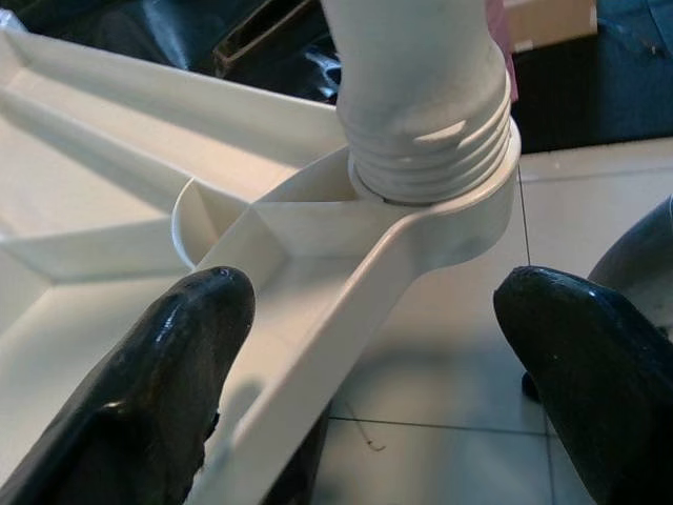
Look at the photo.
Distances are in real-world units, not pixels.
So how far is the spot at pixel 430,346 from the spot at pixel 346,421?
About 22.1 cm

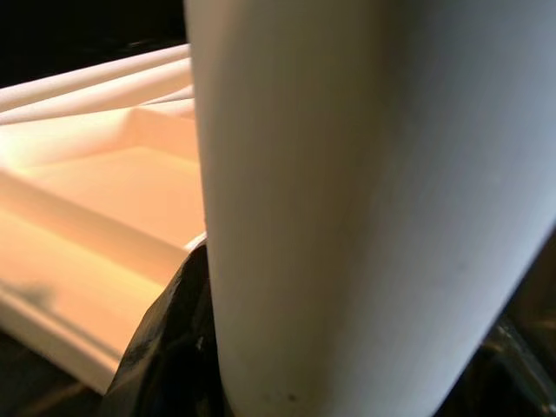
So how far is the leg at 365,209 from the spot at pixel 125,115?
About 25.2 cm

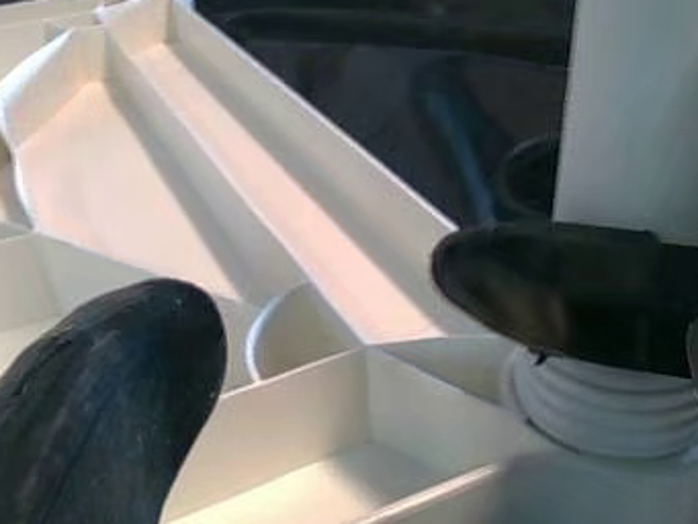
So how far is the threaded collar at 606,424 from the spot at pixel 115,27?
About 38.0 cm

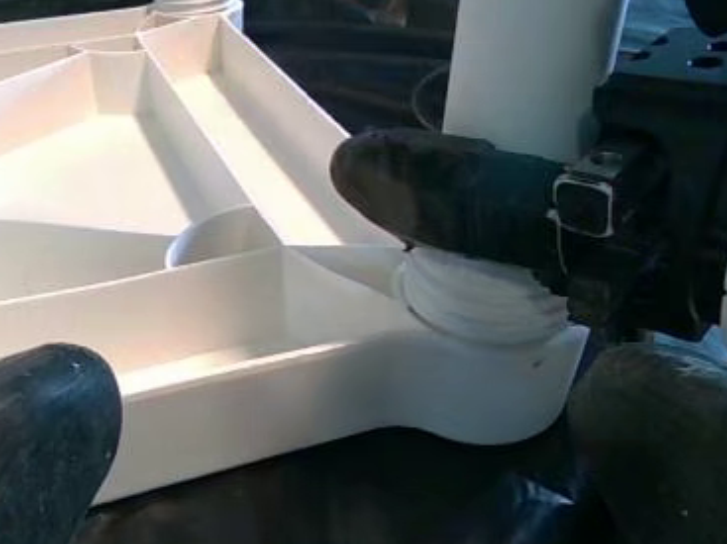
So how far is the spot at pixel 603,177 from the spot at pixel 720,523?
About 8.9 cm

